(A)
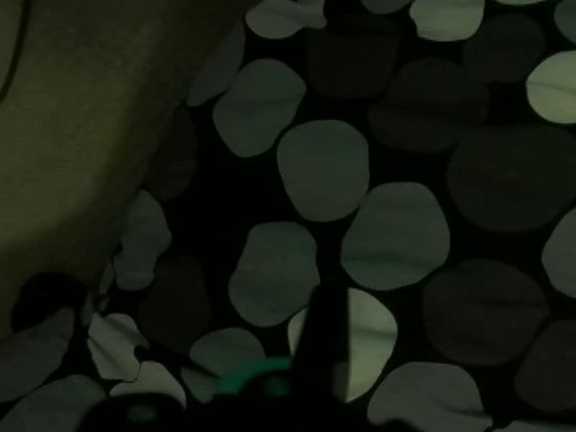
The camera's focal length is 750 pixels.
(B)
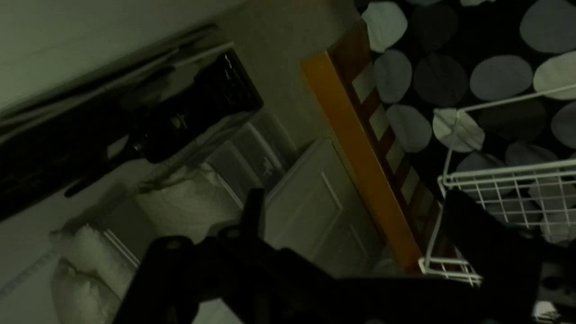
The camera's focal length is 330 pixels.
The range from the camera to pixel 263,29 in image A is 58 cm.
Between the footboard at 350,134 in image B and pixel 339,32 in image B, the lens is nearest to the footboard at 350,134 in image B.
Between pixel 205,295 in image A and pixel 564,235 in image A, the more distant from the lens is pixel 205,295 in image A.
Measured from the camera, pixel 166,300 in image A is 64 cm away.
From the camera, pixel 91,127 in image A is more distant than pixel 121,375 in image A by 53 cm.
